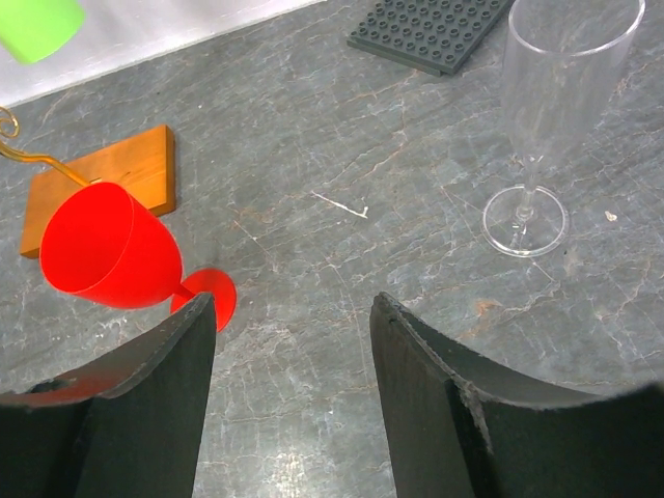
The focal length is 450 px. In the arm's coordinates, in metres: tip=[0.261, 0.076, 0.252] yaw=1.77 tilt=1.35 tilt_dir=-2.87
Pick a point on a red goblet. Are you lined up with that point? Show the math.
Red goblet: pixel (108, 248)
Where the gripper would land if lowered straight down: (398, 398)
Gap right in the picture ≈ -0.204 m
Gap up in the picture ≈ 0.111 m
Picture right, in the arm's axes = (cos(yaw), sin(yaw)) = (cos(1.77), sin(1.77)) = (-0.198, 0.980)
Picture up, in the arm's axes = (-sin(yaw), cos(yaw)) = (-0.980, -0.198)
Move = gap right * picture right + gap up * picture up = -0.204 * (-0.198, 0.980) + 0.111 * (-0.980, -0.198) = (-0.068, -0.222) m
Goal = tip + move = (0.261, 0.076) + (-0.068, -0.222) = (0.193, -0.146) m
Length of the move = sqrt((-0.068)^2 + (-0.222)^2) = 0.232 m
Lined up (within 0.02 m)? 0.232 >= 0.02, so no
